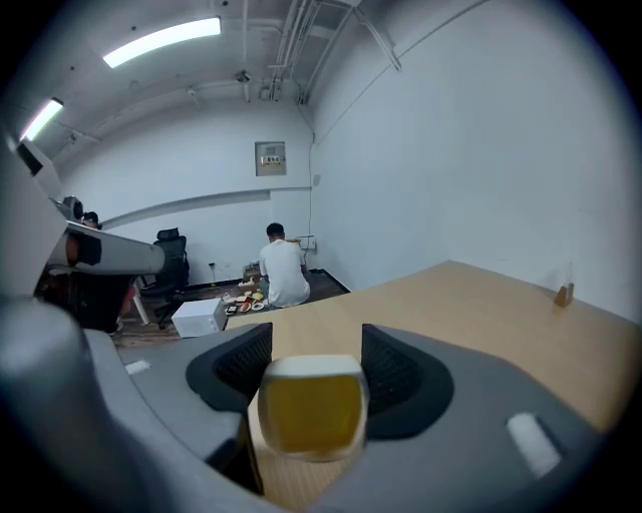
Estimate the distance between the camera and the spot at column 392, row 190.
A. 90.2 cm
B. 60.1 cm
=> A
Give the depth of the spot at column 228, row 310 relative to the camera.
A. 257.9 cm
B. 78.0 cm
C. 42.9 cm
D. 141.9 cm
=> D
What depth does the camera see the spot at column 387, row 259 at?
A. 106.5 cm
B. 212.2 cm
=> A
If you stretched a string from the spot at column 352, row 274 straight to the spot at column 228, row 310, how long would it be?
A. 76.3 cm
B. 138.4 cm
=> B
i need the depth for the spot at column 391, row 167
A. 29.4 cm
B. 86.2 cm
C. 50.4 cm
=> B
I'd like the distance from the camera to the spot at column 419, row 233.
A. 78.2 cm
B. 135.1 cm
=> A
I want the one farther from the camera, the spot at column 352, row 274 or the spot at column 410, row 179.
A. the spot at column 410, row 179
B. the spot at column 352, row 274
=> B
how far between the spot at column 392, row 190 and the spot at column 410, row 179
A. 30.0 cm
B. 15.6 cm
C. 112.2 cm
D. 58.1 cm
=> B
